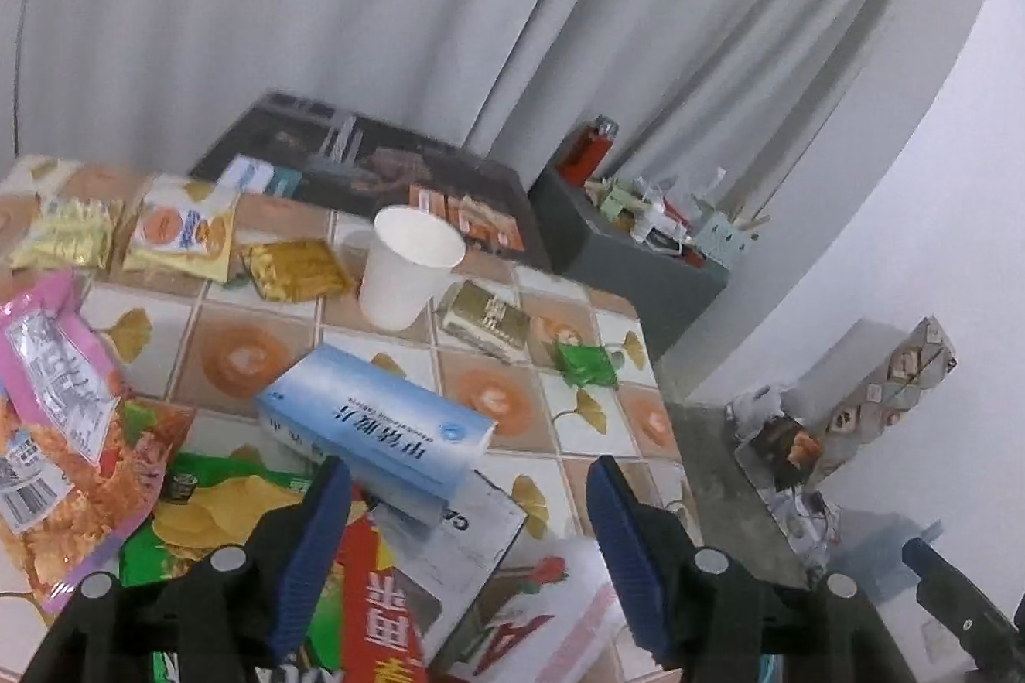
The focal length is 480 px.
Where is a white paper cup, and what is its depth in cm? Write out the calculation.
Pixel: (387, 294)
Edges: (400, 330), (424, 212)
Apparent size = √((424 - 400)² + (330 - 212)²) = 120 px
Actual size ≈ 9.8 cm
Distance from the camera = focal length · actual size / apparent size = 480 · 9.8 / 120 = 39.2 cm
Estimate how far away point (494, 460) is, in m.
0.35
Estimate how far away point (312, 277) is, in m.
0.37
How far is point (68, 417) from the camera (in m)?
0.21
